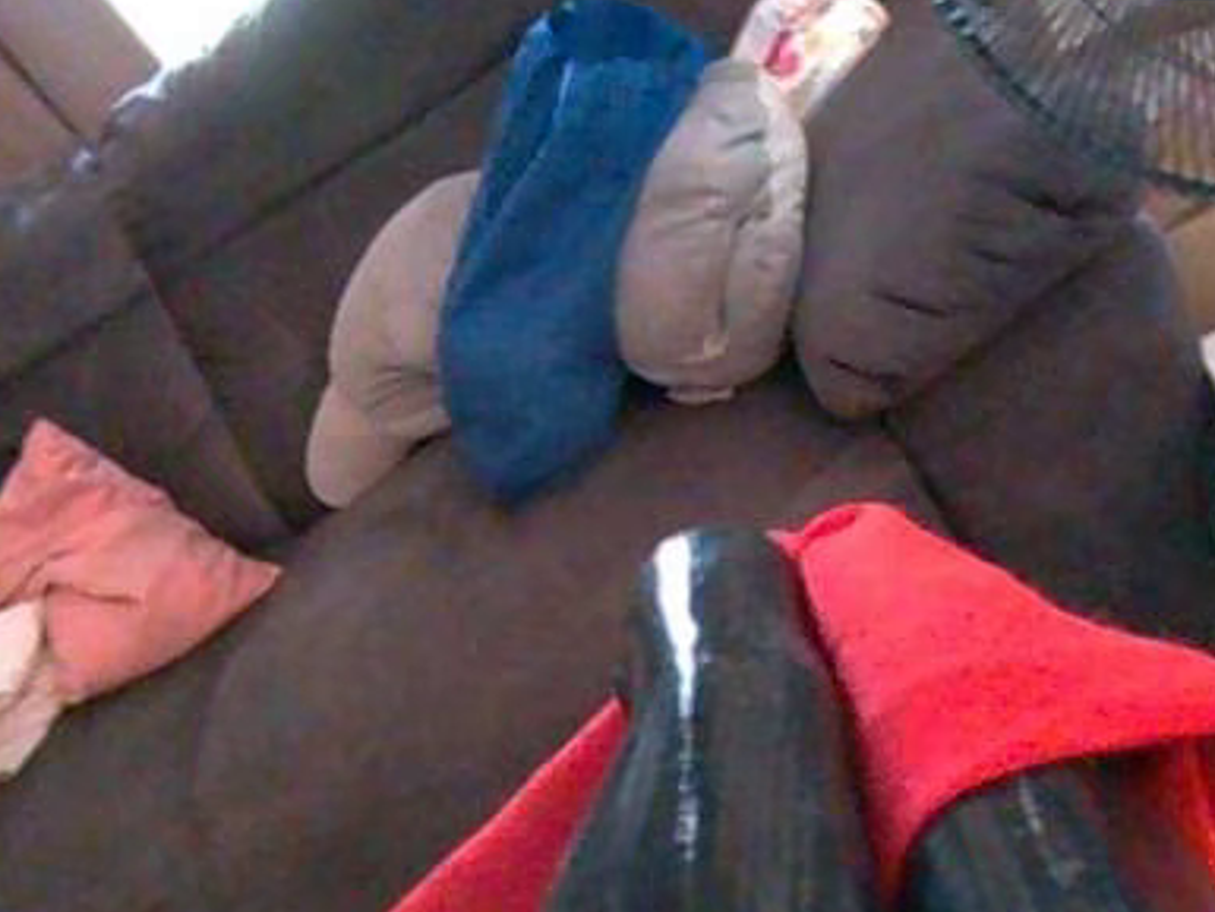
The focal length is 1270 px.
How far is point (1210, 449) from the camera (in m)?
0.948
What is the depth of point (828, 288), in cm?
91.1
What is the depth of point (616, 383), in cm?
106.6
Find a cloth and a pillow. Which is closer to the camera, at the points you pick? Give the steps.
Cloth: pixel (601, 77), depth ≈ 96.7 cm
Pillow: pixel (130, 582), depth ≈ 132.9 cm
Depths: 96.7 < 132.9
Closer: cloth
